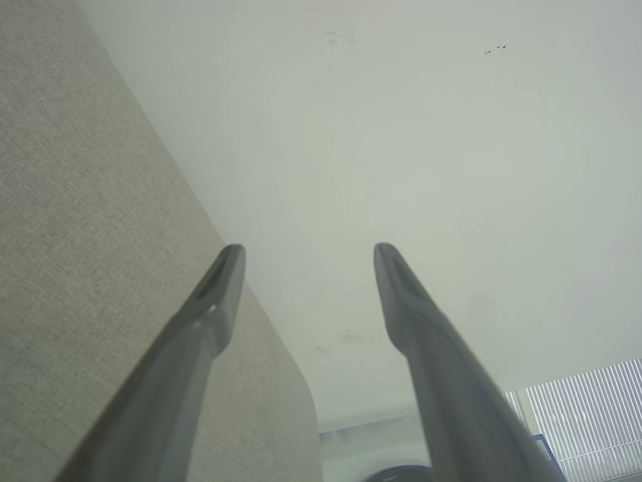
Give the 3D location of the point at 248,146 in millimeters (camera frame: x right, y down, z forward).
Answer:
(-131, -167, 574)

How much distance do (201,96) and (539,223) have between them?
0.780 m

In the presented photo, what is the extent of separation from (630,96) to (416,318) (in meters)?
0.844

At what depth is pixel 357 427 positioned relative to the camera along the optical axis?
1278 millimetres

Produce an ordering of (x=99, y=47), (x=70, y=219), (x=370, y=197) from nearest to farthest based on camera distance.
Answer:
(x=70, y=219)
(x=99, y=47)
(x=370, y=197)

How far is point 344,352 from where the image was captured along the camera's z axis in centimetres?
96.8

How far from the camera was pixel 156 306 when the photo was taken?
27.6cm

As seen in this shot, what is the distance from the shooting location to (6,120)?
18.5cm

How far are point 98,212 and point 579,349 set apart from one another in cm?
131.4

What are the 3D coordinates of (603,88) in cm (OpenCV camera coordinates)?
(53.5, -29.0, 58.9)

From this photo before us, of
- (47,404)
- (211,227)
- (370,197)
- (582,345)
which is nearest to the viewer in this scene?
(47,404)

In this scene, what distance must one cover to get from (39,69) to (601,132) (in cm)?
89.3

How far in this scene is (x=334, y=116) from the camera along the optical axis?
56.3cm

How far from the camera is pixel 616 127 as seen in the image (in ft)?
2.102

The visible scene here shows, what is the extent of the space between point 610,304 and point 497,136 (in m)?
0.757

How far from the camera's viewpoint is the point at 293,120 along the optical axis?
0.556 metres

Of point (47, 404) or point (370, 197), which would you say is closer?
point (47, 404)

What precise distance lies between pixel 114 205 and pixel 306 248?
48.3 centimetres

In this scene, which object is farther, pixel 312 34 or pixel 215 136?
pixel 215 136

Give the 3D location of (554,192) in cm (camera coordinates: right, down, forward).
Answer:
(52.3, -10.9, 72.1)

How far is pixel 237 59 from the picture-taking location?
1.612ft

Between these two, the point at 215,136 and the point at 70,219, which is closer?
the point at 70,219

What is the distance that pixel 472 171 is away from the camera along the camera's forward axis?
26.16 inches
